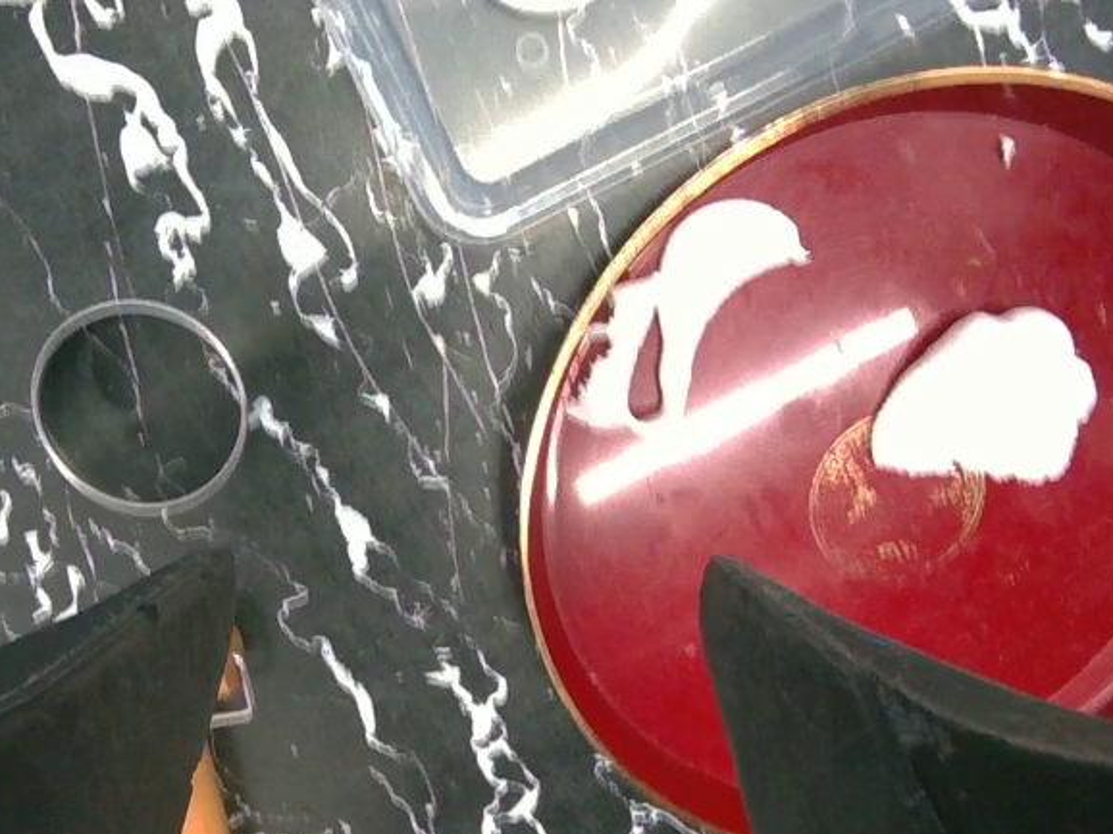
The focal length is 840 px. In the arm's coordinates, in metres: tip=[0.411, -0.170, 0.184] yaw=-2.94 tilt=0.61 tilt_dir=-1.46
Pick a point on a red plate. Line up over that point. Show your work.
Red plate: pixel (986, 187)
Spot straight below the gripper: (439, 399)
Gap right in the picture: about 0.195 m
Gap up in the picture: about 0.076 m
Picture right, in the arm's axes = (cos(yaw), sin(yaw)) = (cos(-2.94), sin(-2.94)) = (-0.980, -0.200)
Picture up, in the arm's axes = (-sin(yaw), cos(yaw)) = (0.200, -0.980)
Move = gap right * picture right + gap up * picture up = 0.195 * (-0.980, -0.200) + 0.076 * (0.200, -0.980) = (-0.176, -0.113) m
Target = tip + move = (0.411, -0.170) + (-0.176, -0.113) = (0.235, -0.283) m
Distance to move = sqrt((-0.176)^2 + (-0.113)^2) = 0.209 m
Lined up before the move (within 0.02 m)? 0.209 >= 0.02, so no
